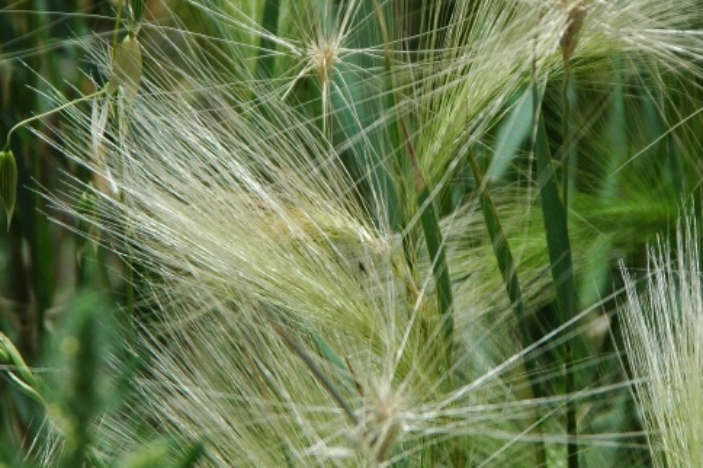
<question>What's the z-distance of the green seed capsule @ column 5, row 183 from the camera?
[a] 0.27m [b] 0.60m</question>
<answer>a</answer>
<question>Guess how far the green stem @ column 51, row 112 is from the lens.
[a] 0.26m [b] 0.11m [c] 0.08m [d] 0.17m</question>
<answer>a</answer>
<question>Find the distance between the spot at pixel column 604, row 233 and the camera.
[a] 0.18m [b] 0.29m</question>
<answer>b</answer>
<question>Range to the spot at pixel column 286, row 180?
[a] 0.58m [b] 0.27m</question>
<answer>b</answer>
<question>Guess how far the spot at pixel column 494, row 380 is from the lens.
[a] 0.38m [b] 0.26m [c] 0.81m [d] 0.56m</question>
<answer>b</answer>
